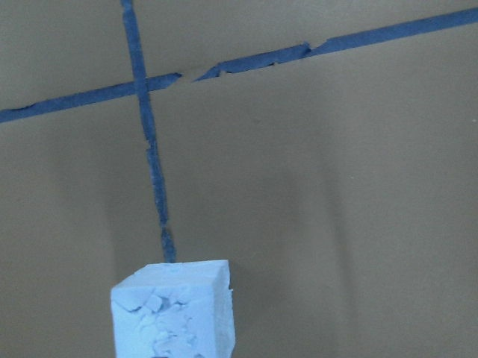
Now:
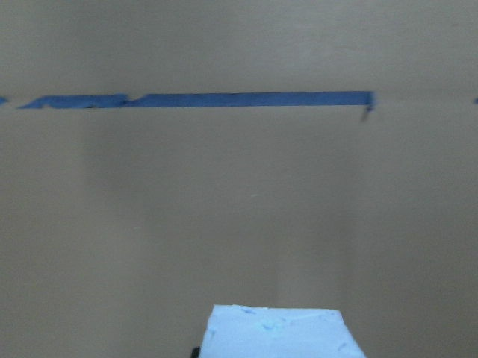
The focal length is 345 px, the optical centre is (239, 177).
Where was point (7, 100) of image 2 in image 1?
[180, 75]
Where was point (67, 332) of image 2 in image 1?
[290, 301]
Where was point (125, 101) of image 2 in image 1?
[308, 50]
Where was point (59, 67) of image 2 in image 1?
[230, 30]
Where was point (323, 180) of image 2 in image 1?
out of view
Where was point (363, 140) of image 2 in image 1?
out of view
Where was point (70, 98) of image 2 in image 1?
[248, 59]
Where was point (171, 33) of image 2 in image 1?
out of view
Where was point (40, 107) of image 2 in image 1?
[217, 75]
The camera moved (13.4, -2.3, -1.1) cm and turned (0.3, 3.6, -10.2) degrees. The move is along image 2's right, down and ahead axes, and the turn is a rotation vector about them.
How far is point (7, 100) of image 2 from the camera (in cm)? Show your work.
In image 1: (180, 75)
Lens distortion: small
With the camera's turn undone = (180, 75) rotated by (-0.3, -3.6, 10.2) degrees = (177, 65)
Parallax in x = 177 - 7 = 170 px
Pixels from centre = 177 - 239 = -62 px
Depth = (focal length * move right - pixels from centre * move ahead) / parallax = (345 * 13.4 - (-62) * (-1.1)) / 170 = (4623 - 68.2) / 170 = 4554.8 / 170 = 26.8 cm
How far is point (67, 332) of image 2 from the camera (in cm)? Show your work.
In image 1: (290, 301)
Lens distortion: small
With the camera's turn undone = (290, 301) rotated by (-0.3, -3.6, 10.2) degrees = (245, 308)
Parallax in x = 245 - 67 = 178 px
Pixels from centre = 245 - 239 = 6 px
Depth = (focal length * move right - pixels from centre * move ahead) / parallax = (345 * 13.4 - 6 * (-1.1)) / 178 = (4623 - (-6.6)) / 178 = 4629.6 / 178 = 26.0 cm
